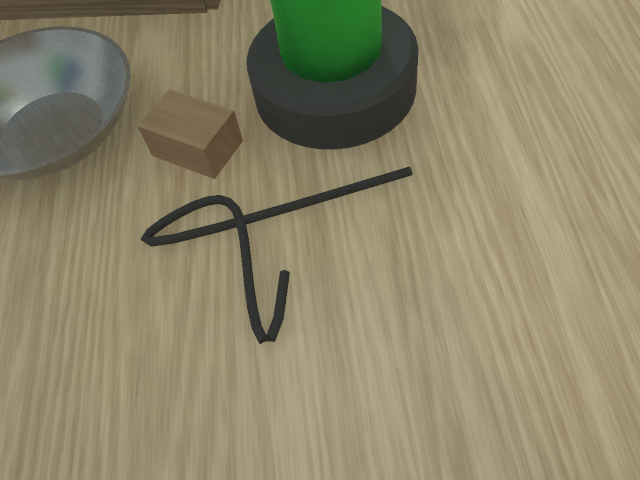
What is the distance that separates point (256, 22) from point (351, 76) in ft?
0.406

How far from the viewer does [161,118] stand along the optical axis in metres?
0.340

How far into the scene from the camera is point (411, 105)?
0.355 m

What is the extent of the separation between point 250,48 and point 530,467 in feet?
0.860

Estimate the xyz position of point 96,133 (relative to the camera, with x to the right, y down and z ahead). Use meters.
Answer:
(-0.120, -0.057, 0.328)

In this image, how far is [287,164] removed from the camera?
0.346m

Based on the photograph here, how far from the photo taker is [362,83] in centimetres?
32.6

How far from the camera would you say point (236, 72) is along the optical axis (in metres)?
0.392

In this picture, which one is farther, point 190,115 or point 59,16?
point 59,16

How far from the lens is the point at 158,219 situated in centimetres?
33.4

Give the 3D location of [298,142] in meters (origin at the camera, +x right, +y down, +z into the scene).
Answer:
(-0.012, -0.055, 0.346)

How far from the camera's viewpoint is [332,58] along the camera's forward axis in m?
0.316

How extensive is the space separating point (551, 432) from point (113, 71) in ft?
1.025

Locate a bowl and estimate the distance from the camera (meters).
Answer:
(57,98), 0.388 meters

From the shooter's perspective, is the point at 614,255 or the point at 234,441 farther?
the point at 614,255

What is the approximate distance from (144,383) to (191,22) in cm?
26.0

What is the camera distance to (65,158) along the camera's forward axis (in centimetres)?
32.3

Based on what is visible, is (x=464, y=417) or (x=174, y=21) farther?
(x=174, y=21)
